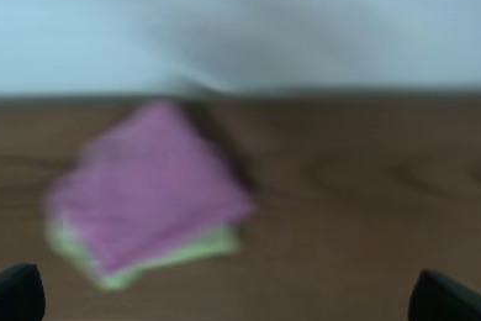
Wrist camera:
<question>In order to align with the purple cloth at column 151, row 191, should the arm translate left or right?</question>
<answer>left</answer>
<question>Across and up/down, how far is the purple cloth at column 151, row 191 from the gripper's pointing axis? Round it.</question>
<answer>7 centimeters to the left, 14 centimeters down</answer>
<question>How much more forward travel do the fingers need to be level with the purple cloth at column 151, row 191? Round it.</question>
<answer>25 centimeters</answer>
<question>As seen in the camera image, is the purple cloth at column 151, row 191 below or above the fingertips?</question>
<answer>above</answer>
